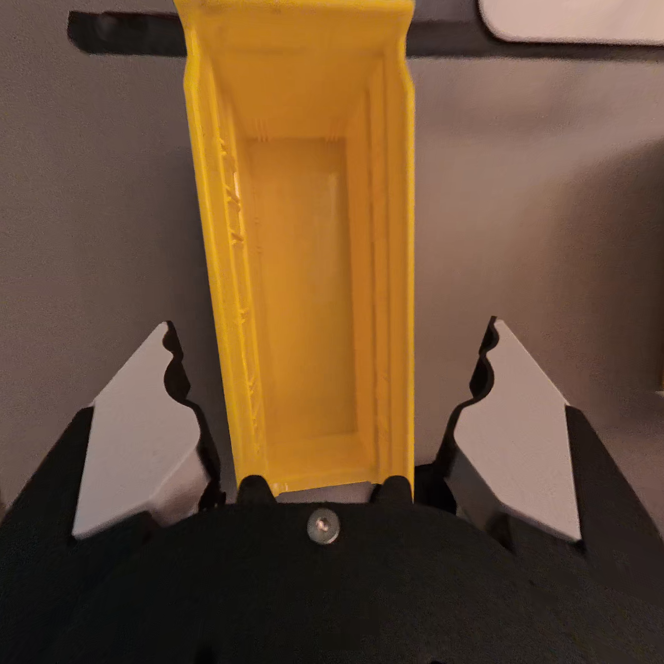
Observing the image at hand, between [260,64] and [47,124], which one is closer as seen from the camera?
[260,64]

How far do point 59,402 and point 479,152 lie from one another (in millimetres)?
420

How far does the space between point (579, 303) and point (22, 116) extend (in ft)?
1.61

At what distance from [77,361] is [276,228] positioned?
201 mm

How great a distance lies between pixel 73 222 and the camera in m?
0.21

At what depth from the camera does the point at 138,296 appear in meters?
0.23

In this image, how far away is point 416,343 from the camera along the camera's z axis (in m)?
0.27

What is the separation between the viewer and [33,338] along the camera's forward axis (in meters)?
0.23

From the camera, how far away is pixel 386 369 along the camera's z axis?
0.19 meters

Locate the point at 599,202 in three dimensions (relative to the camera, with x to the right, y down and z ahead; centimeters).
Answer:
(25.2, -12.2, 26.3)

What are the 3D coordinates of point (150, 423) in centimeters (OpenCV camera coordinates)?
(-4.8, 2.4, 7.4)

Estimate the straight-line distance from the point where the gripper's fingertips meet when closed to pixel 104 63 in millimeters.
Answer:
245

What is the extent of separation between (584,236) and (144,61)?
0.40 meters

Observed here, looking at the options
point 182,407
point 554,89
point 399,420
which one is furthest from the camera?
point 554,89

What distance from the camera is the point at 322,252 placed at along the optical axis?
0.24m

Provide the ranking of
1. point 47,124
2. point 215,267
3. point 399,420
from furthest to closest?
point 47,124
point 399,420
point 215,267

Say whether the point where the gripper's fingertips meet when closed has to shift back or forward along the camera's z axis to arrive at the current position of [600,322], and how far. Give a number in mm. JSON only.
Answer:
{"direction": "forward", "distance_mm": 133}

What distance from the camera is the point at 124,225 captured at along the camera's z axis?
0.719 feet

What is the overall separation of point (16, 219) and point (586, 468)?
0.35 m

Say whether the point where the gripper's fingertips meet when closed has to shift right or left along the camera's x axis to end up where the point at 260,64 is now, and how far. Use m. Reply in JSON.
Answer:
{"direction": "left", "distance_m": 0.038}

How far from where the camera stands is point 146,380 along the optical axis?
8.7 cm

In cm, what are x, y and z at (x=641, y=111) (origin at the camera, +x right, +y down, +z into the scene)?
(27.9, -19.9, 25.2)

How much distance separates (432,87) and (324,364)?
249 mm

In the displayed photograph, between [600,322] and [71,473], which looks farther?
[600,322]

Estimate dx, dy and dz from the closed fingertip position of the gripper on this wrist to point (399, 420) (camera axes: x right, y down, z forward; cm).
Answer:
(4.2, 6.9, 2.0)

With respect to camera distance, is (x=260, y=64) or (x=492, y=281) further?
(x=492, y=281)

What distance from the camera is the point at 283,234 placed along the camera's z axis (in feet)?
0.77
